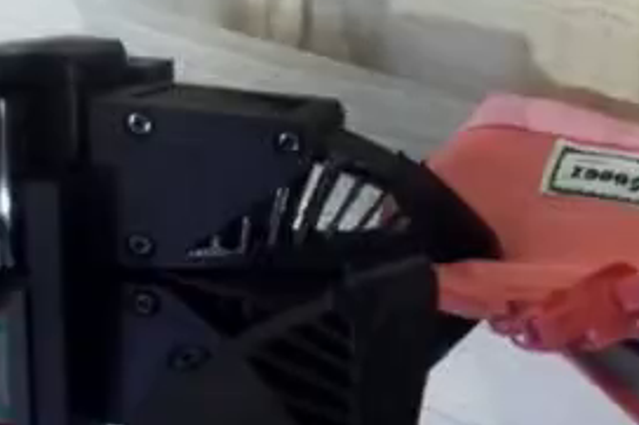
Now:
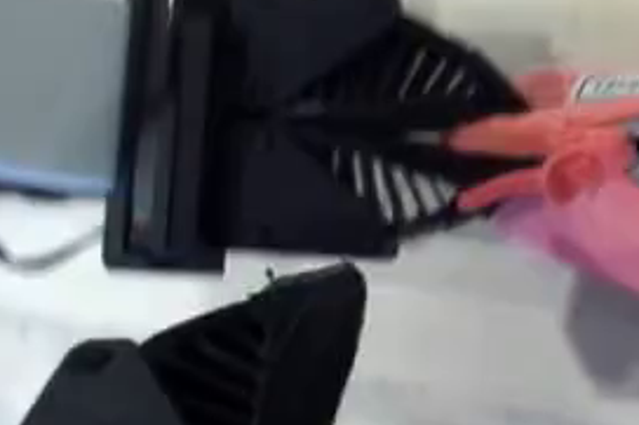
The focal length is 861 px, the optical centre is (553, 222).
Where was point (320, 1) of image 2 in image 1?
[206, 139]
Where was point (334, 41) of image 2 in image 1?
[227, 193]
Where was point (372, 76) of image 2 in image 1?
[281, 221]
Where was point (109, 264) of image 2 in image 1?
out of view
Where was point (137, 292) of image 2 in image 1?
hidden
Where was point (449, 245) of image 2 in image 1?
hidden
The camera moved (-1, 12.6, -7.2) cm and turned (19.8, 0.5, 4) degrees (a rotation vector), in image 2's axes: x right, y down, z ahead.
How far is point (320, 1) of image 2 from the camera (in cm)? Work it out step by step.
Same point in image 1: (206, 139)
Lens distortion: small
Without the rotation = (206, 139) rotated by (-19.8, -0.5, -4) degrees = (191, 468)
Parallax in y = 468 - 1 = 467 px
Pixels from centre = 468 - 222 = 246 px
Depth = (focal length * move down - pixels from centre * move ahead) / parallax = (861 * 12.6 - 246 * (-7.2)) / 467 = (10848.6 - (-1771.2)) / 467 = 12619.8 / 467 = 27.0 cm
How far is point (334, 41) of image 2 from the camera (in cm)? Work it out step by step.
Same point in image 1: (227, 193)
Lens distortion: small
Without the rotation = (227, 193) rotated by (-19.8, -0.5, -4) degrees = (210, 525)
Parallax in y = 525 - 41 = 484 px
Pixels from centre = 525 - 222 = 303 px
Depth = (focal length * move down - pixels from centre * move ahead) / parallax = (861 * 12.6 - 303 * (-7.2)) / 484 = (10848.6 - (-2181.6)) / 484 = 13030.2 / 484 = 26.9 cm
